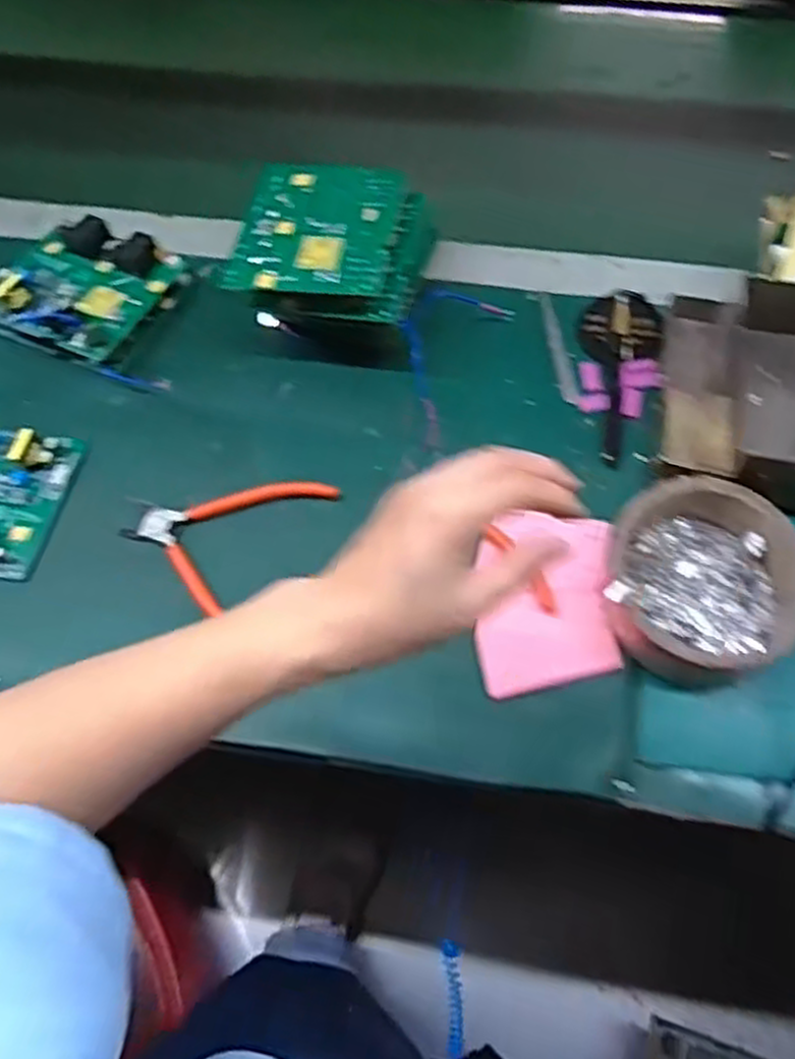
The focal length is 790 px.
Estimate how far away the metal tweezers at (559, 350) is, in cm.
64.6
